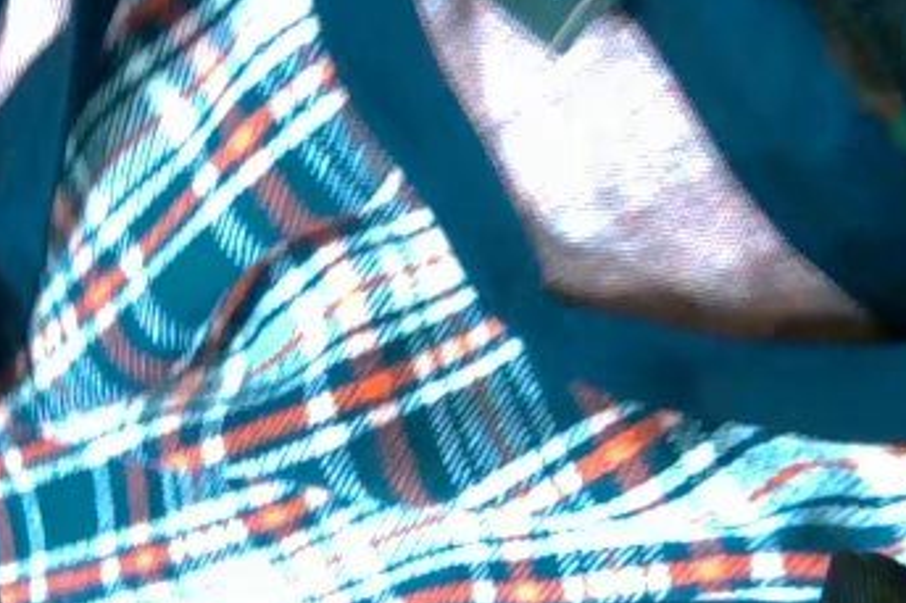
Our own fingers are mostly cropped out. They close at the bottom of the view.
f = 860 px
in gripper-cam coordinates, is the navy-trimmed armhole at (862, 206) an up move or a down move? up
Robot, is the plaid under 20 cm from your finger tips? yep
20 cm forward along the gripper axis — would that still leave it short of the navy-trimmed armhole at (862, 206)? nope
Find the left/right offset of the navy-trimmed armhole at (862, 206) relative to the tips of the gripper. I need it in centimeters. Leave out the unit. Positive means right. 7.9
